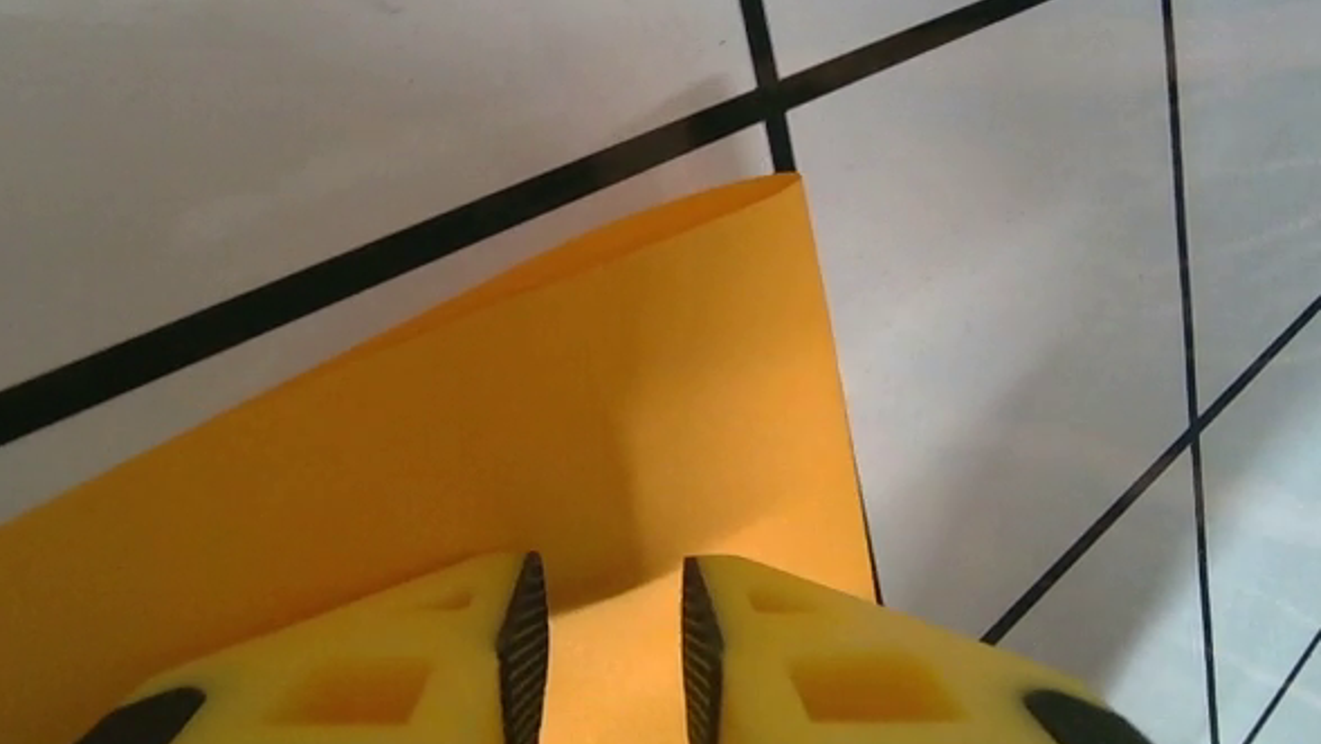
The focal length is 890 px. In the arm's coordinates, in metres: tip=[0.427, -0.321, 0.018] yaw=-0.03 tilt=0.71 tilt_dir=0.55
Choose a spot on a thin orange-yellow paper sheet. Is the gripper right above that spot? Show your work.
Thin orange-yellow paper sheet: at (618, 410)
Spot straight below the gripper: (596, 584)
Gap right in the picture ≈ 0.002 m
Gap up in the picture ≈ 0.019 m
Picture right, in the arm's axes = (cos(yaw), sin(yaw)) = (cos(-0.03), sin(-0.03)) = (1.000, -0.030)
Picture up, in the arm's axes = (-sin(yaw), cos(yaw)) = (0.030, 1.000)
Move = gap right · picture right + gap up · picture up = 0.002 · (1.000, -0.030) + 0.019 · (0.030, 1.000) = (0.003, 0.019) m
New position = tip + move = (0.427, -0.321) + (0.003, 0.019) = (0.430, -0.302) m
Distance to move = √(0.003² + 0.019²) = 0.019 m
Lined up (within 0.02 m)? 0.019 < 0.02, so yes
